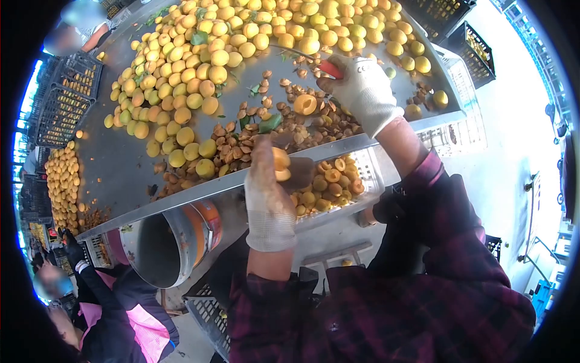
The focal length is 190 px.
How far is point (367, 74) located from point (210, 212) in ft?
2.287

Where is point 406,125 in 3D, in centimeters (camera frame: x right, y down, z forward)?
(15.1, -7.3, 21.4)

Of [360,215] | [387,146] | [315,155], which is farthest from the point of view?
[360,215]

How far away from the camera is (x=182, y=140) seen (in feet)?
1.152

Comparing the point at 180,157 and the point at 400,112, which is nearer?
the point at 400,112

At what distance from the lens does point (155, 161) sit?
371 millimetres

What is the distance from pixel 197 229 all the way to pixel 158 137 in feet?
1.051

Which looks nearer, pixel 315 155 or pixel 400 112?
pixel 400 112

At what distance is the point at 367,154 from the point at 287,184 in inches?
13.42

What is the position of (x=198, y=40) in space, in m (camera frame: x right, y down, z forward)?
(-0.256, -0.363, 0.333)

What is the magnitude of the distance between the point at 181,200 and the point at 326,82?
344 millimetres

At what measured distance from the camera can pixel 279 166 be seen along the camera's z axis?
0.256 m

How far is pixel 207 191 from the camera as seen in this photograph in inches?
12.65

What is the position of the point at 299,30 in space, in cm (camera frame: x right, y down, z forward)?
(0.9, -36.4, 35.0)

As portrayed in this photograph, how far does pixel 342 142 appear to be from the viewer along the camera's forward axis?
0.318m

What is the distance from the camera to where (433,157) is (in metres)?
0.204

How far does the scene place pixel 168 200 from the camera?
0.316m

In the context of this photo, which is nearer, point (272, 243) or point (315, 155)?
point (272, 243)

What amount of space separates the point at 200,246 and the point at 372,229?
28.36 inches

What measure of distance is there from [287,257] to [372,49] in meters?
0.534

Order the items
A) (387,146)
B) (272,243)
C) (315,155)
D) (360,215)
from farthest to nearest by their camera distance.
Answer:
(360,215) > (315,155) > (387,146) > (272,243)

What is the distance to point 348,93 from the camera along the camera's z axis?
0.222 meters

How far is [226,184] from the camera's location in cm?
32.2
